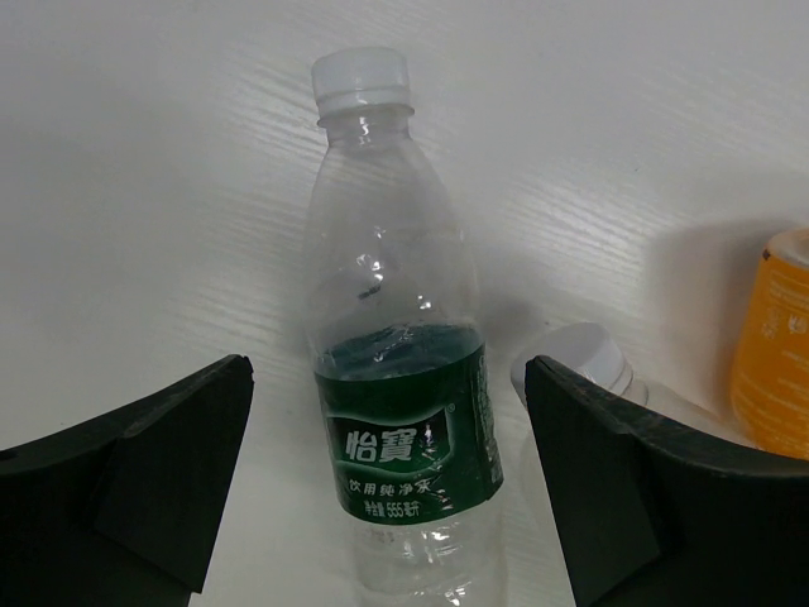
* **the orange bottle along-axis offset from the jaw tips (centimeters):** 1.7
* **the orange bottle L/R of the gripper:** right
